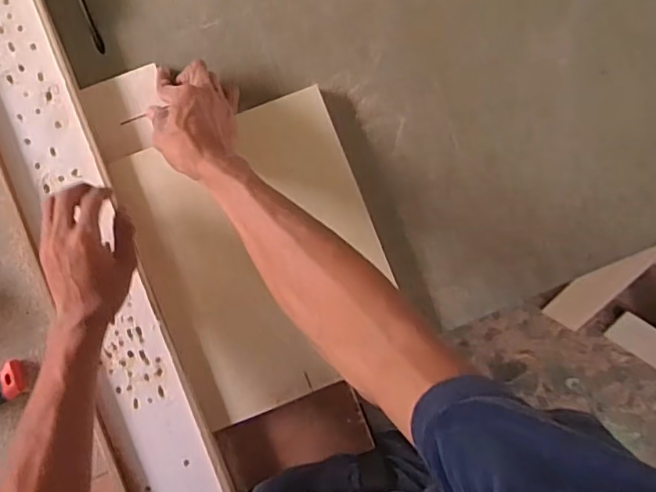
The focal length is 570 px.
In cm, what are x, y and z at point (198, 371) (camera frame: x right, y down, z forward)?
(-14.3, 13.6, 61.1)

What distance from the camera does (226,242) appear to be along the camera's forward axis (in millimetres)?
613

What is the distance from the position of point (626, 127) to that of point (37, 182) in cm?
66.4

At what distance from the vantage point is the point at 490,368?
148.3cm

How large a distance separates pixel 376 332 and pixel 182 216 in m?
0.280

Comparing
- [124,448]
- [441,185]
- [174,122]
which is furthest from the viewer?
[441,185]

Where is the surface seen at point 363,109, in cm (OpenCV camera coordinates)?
(3.7, -15.8, 65.9)

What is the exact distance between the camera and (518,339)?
4.894 feet

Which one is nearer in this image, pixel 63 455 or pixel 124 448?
pixel 63 455

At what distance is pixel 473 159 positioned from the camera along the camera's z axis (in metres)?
0.683

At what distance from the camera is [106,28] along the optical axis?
0.600 m

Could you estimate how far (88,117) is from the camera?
1.959 ft

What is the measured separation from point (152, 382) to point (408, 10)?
19.91 inches

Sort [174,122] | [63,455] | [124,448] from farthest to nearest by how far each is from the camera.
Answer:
[124,448]
[174,122]
[63,455]

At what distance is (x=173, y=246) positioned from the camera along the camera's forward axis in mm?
604

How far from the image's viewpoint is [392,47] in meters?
0.660

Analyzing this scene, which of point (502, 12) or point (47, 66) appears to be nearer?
point (47, 66)

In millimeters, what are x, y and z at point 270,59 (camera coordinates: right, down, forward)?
(-68, -216, 647)

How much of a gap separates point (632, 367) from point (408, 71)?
1162 millimetres

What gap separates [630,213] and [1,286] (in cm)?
72.0

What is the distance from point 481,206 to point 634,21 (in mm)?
267

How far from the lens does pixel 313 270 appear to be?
1.503 feet

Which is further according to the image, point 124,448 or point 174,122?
point 124,448
